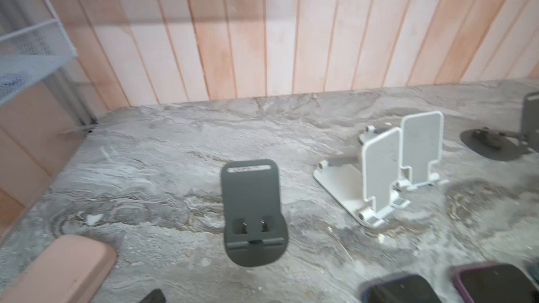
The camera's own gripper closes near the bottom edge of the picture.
The distance separating the dark grey phone stand at pixel <254, 232> from the fingertips is 10.8 centimetres.
